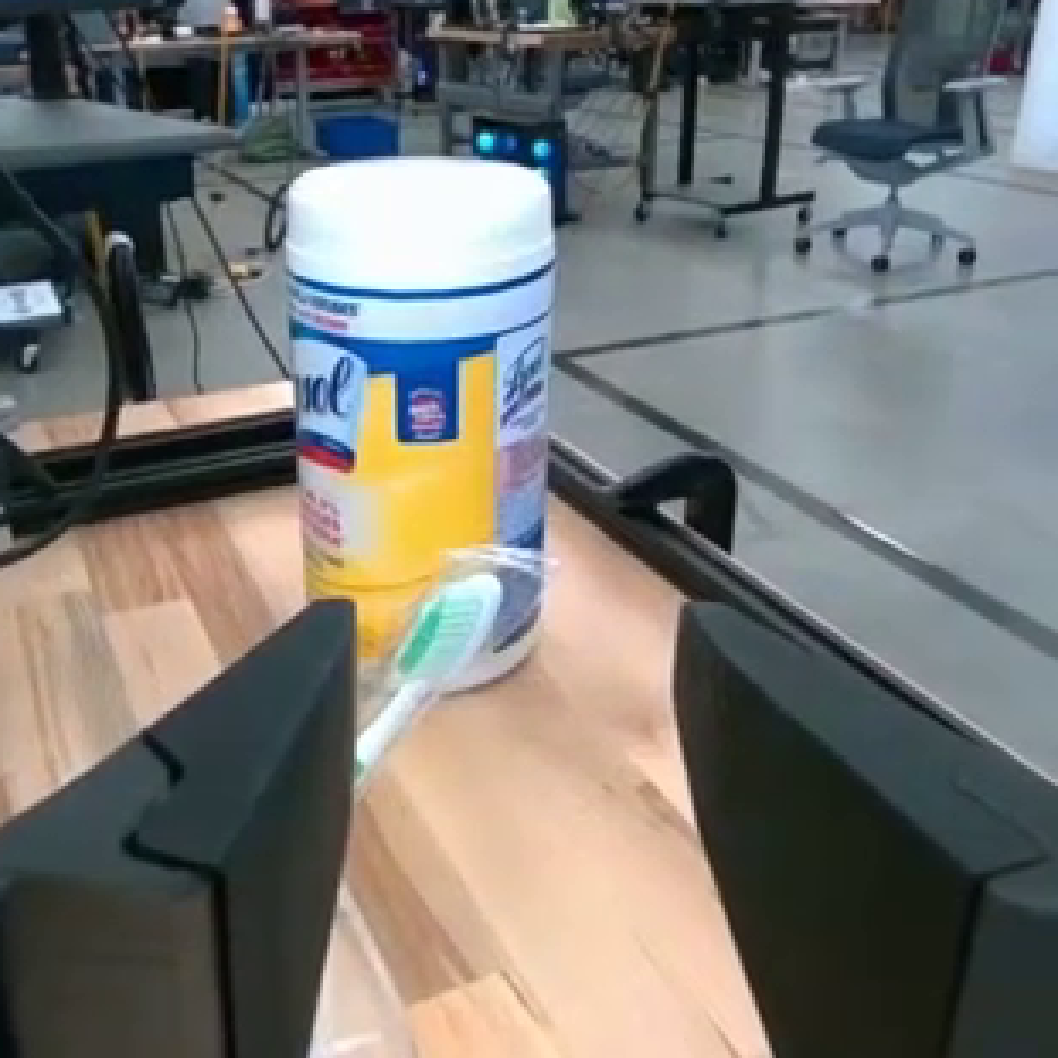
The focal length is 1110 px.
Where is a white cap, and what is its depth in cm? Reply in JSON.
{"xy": [399, 226], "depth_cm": 40.4}
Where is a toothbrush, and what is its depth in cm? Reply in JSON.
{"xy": [454, 627], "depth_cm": 23.9}
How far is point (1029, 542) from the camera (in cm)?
239.7
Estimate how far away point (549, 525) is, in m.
0.624
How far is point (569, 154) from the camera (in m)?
5.153
